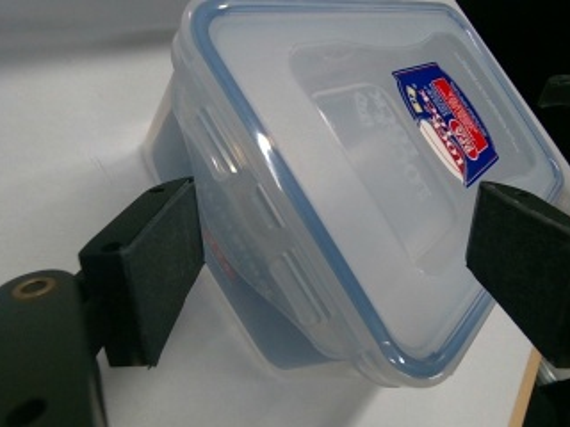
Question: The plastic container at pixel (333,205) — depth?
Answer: 4.0 in

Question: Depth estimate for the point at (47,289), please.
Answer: 2.7 in

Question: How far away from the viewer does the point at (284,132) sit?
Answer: 4.0 in

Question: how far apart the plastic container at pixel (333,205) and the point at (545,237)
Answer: 1.9 in

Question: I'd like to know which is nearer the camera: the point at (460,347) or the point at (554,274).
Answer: the point at (554,274)

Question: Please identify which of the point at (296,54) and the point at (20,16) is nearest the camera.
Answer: the point at (296,54)

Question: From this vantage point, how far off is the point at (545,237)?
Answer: 3.0 in

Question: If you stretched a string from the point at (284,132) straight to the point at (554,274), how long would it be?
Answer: 2.7 in

